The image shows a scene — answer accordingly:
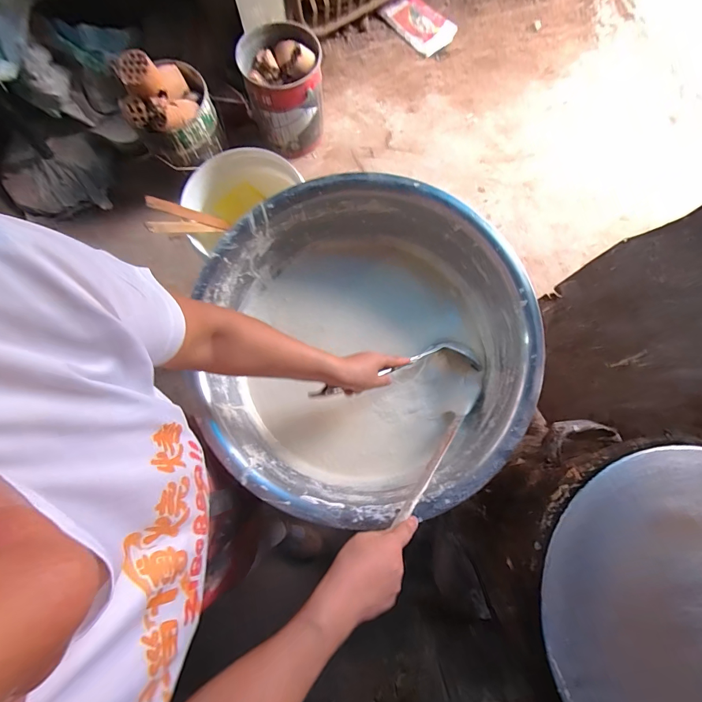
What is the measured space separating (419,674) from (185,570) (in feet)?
3.84

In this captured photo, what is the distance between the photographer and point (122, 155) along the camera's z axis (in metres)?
1.69

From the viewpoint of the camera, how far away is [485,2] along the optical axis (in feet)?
5.87

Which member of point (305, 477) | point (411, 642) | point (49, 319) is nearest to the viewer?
point (49, 319)

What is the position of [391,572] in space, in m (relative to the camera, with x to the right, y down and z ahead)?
(0.045, 0.249, 0.408)

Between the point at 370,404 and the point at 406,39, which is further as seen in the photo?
the point at 406,39

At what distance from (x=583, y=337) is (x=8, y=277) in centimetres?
108.7

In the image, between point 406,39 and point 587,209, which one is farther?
point 406,39

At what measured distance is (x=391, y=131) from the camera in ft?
5.47

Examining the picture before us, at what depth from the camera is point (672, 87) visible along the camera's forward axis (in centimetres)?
165.3

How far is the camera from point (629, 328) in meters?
0.82

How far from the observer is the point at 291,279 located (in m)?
0.75

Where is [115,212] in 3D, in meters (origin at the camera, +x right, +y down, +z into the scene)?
(-1.082, -0.637, 1.666)

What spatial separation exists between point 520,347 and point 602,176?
146.1 cm

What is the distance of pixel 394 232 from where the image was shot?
0.72m

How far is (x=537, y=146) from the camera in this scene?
5.241 ft

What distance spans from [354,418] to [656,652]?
476 mm

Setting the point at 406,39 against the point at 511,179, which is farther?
the point at 406,39

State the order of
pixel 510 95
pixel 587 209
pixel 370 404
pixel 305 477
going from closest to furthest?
pixel 305 477, pixel 370 404, pixel 587 209, pixel 510 95

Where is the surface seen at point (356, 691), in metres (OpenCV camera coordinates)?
(0.018, 1.087, 1.160)

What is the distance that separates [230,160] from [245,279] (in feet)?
1.12

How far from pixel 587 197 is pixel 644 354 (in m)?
1.01

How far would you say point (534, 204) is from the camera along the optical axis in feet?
5.07
